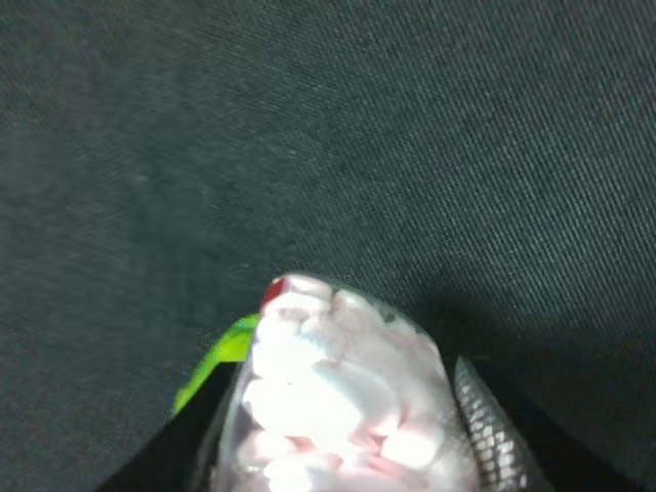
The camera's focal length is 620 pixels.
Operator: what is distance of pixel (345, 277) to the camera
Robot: 22.6 cm
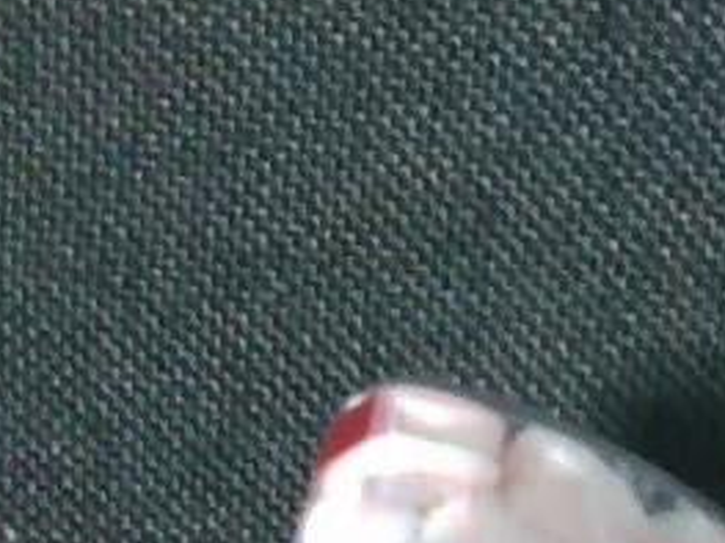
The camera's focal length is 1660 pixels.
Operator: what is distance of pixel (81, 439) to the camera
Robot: 18.6 cm
